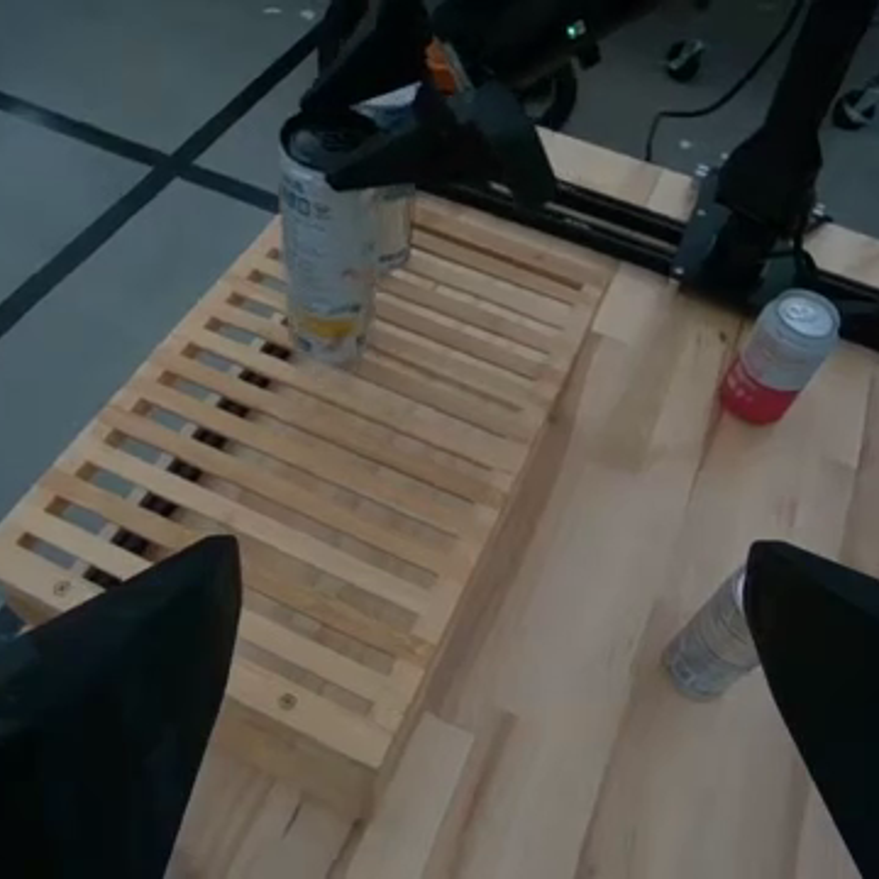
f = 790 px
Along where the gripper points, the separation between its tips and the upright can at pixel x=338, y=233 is 357 mm.
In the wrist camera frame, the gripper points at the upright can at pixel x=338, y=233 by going up.
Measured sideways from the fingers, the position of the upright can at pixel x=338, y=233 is 68 mm left.
